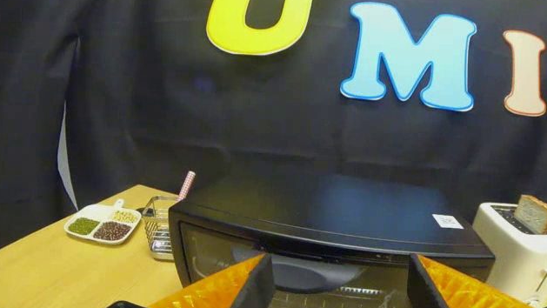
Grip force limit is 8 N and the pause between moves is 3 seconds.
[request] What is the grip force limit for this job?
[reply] 8 N.
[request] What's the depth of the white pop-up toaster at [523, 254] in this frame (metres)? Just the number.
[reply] 0.231
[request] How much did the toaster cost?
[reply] I can't tell the toaster's price from the photo.
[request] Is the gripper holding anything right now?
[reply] No, nothing can be seen held between its fingers.
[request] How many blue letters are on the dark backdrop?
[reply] One.
